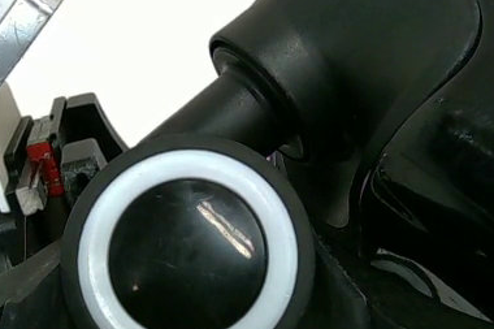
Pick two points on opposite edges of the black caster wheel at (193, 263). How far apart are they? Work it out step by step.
True size ≈ 5.2 cm
Edge pixels: (61, 263), (313, 263)
Size in pixels = 313 - 61 = 252 px
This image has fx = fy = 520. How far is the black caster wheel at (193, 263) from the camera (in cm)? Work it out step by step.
Distance from the camera = focal length * true size / size in pixels = 520 * 5.2 / 252 = 10.7 cm
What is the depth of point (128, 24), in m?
0.519
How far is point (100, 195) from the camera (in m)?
0.109
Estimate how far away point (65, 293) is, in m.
0.107
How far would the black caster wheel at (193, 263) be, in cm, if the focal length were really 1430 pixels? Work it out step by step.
Distance from the camera = focal length * true size / size in pixels = 1430 * 5.2 / 252 = 29.5 cm
